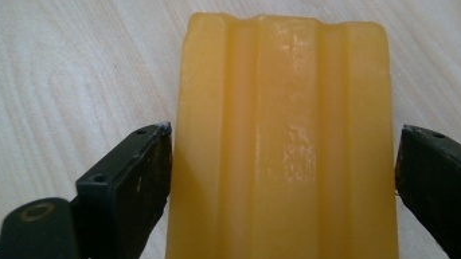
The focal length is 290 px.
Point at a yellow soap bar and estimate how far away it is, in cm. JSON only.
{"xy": [284, 200], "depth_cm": 9.0}
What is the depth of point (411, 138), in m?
0.082
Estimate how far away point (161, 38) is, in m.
0.129
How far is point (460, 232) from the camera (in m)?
0.067
